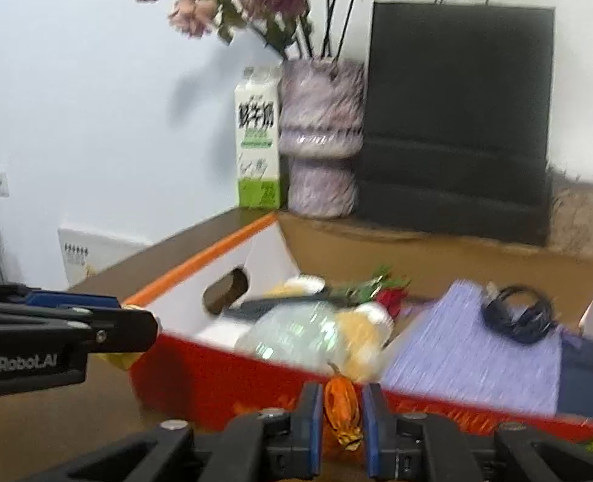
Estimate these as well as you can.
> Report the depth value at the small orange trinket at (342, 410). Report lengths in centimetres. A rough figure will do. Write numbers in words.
thirteen centimetres
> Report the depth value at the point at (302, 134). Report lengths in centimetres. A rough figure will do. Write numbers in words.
sixty-five centimetres
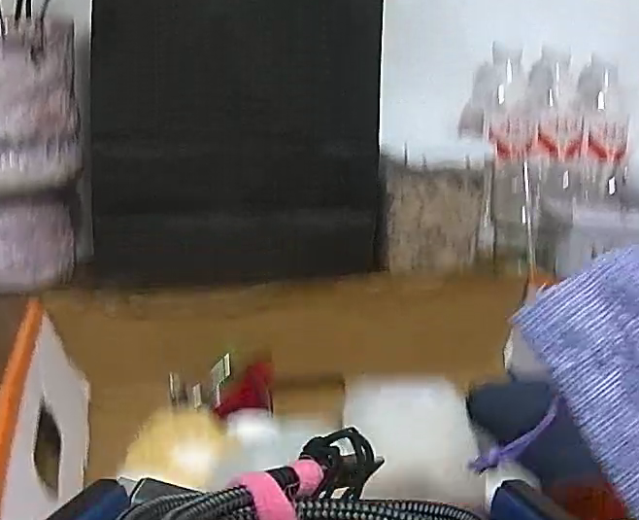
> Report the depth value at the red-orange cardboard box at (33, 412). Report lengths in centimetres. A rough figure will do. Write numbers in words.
thirty-two centimetres
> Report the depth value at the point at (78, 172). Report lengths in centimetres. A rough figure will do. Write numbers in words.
sixty-three centimetres
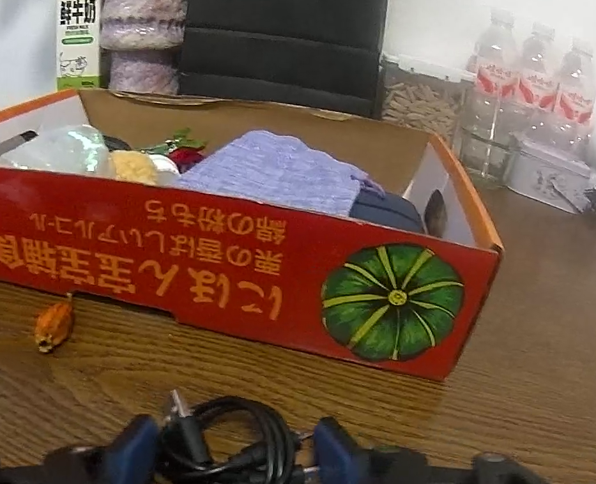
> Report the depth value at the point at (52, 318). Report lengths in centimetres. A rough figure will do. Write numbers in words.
nineteen centimetres
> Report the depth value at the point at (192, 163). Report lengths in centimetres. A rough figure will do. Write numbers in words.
thirty-six centimetres
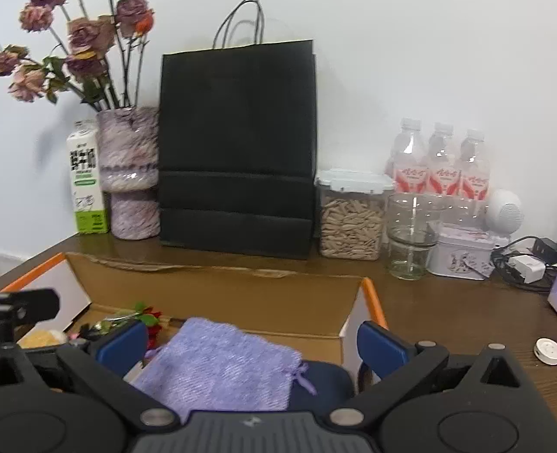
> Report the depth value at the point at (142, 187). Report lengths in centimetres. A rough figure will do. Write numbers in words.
fifty-one centimetres
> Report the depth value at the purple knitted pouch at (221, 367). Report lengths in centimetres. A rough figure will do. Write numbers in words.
nineteen centimetres
